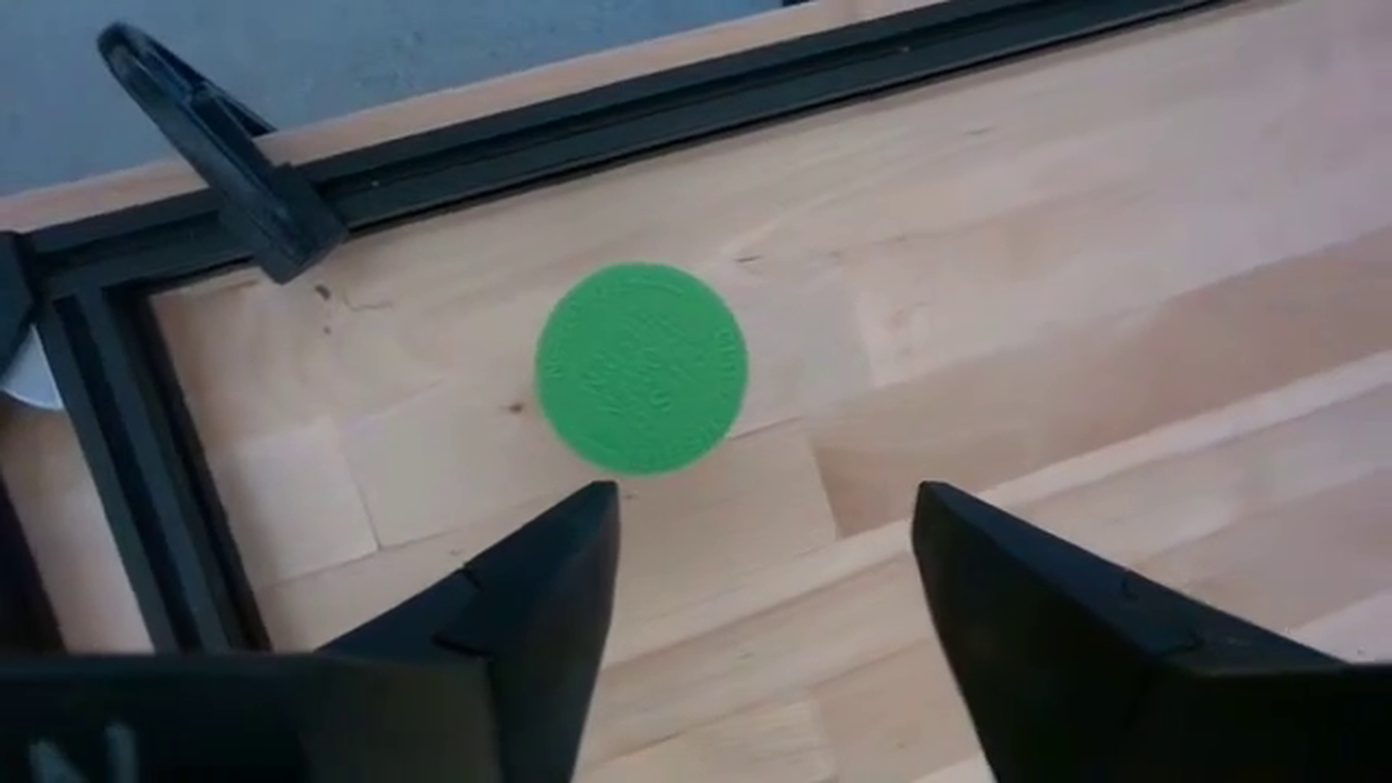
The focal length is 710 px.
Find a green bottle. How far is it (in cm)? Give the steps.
Location: (642, 368)
Edges: (567, 445), (717, 294)
Apparent span = sqrt((717 - 567)**2 + (445 - 294)**2) = 213 px
True span ~ 4.4 cm
Distance from the camera = focal length * true span / apparent span = 710 * 4.4 / 213 = 14.7 cm
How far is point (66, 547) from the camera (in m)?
0.214
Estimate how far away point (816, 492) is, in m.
0.245
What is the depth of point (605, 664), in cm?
23.3
